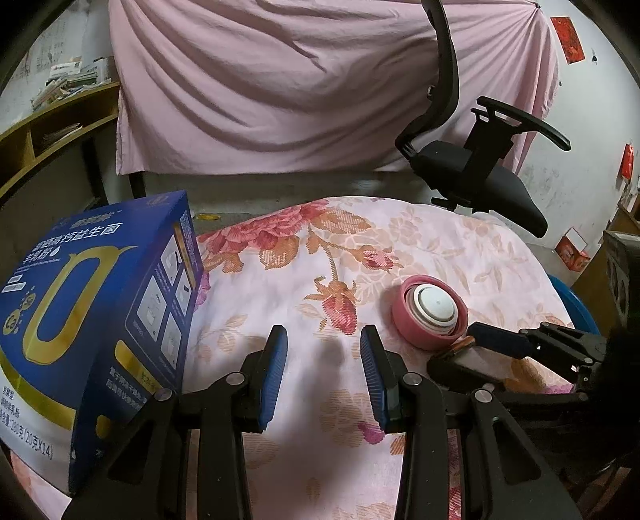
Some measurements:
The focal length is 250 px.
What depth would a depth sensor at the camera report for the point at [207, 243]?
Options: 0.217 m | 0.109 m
0.217 m
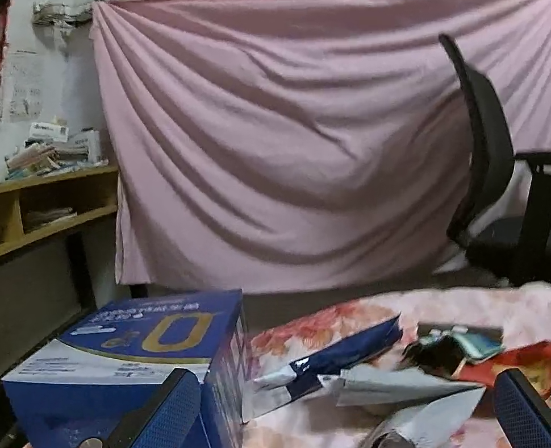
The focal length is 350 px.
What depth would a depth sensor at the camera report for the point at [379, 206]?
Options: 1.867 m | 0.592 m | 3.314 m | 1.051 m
1.051 m
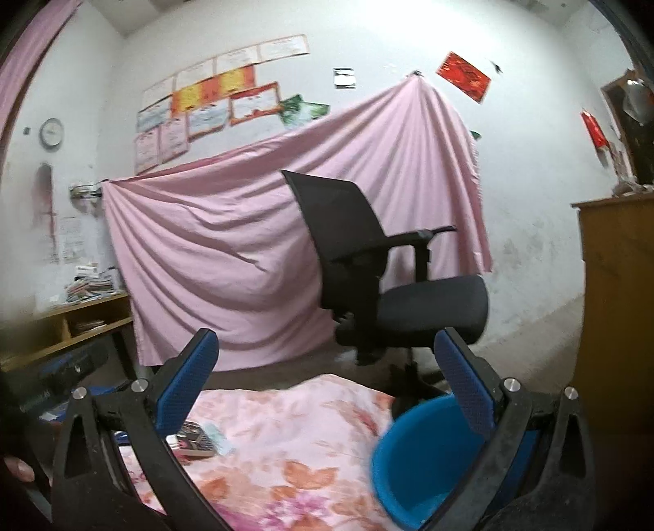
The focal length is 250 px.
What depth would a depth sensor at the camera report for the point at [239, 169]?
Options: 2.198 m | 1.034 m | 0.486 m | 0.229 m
1.034 m
